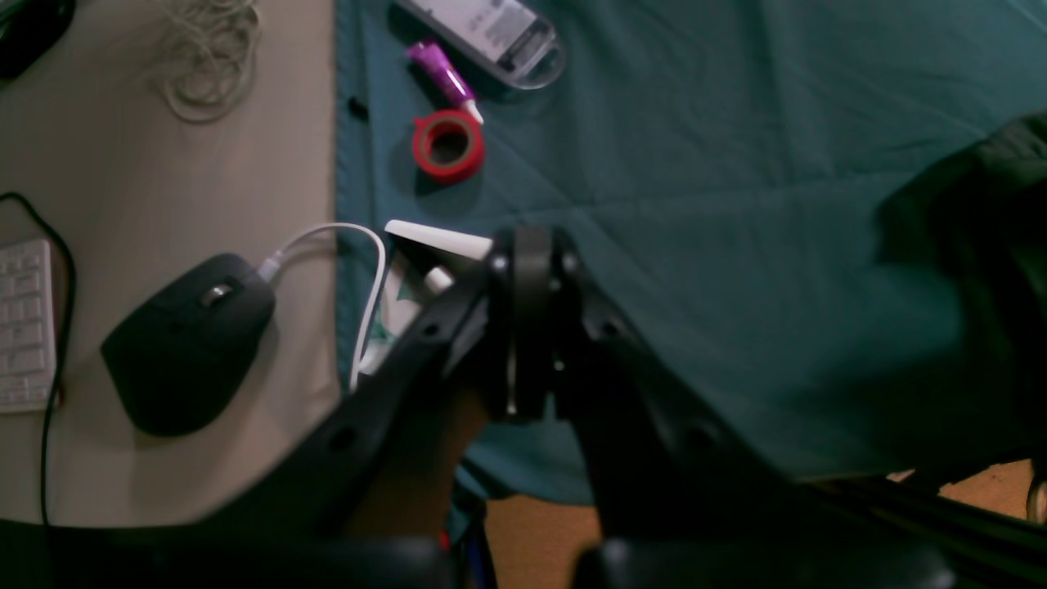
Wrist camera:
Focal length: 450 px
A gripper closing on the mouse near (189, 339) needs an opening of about 8 centimeters.
